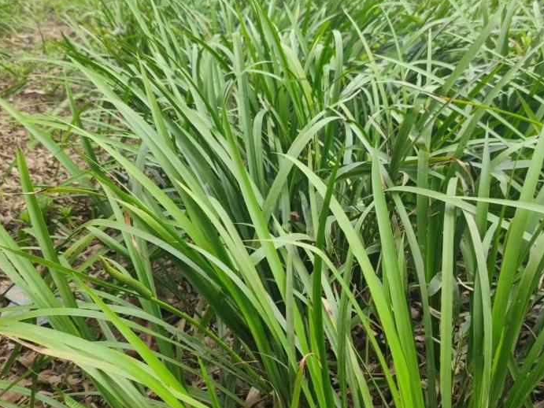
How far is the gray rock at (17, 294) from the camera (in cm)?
136.7
